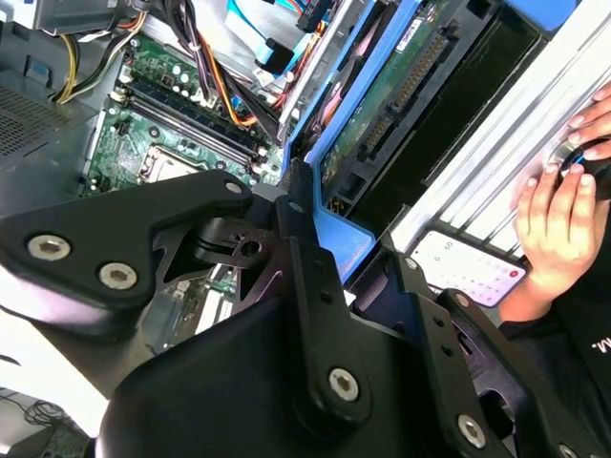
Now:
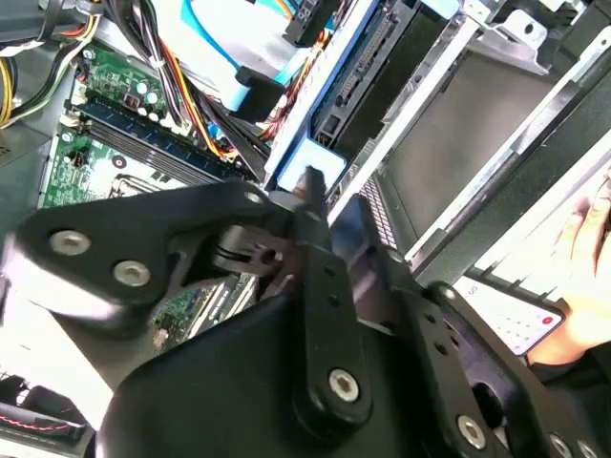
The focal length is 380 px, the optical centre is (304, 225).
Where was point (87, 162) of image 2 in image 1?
[128, 132]
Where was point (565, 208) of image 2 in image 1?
[524, 172]
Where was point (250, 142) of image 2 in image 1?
[265, 111]
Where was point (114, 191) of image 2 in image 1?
[148, 157]
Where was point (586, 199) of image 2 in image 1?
[540, 164]
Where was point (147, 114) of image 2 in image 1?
[180, 91]
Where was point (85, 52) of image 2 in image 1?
[132, 41]
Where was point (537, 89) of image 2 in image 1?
hidden
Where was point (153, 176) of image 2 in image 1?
[181, 143]
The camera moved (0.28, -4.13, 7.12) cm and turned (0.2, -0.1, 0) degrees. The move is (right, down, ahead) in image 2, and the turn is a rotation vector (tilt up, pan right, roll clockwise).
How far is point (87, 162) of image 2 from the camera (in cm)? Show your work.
In image 1: (128, 132)
Lens distortion: small
Without the rotation = (128, 132) rotated by (-0.2, 0.1, 0) degrees = (129, 133)
Disparity in x = 129 - 87 = 42 px
Pixels from centre = 129 - 304 = -175 px
Depth = (focal length · move right - pixels from centre · move ahead) / disparity = (380 · 0.28 - (-175) · 7.12) / 42 = (106.4 - (-1246)) / 42 = 1352.4 / 42 = 32.2 cm
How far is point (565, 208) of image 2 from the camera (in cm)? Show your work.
In image 1: (524, 172)
Lens distortion: small
Without the rotation = (524, 172) rotated by (-0.2, 0.1, 0) degrees = (525, 173)
Disparity in x = 525 - 565 = -40 px
Pixels from centre = 525 - 304 = 221 px
Depth = (focal length · move right - pixels from centre · move ahead) / disparity = (380 · 0.28 - 221 · 7.12) / (-40) = (106.4 - 1573.52) / (-40) = -1467.12 / (-40) = 36.7 cm
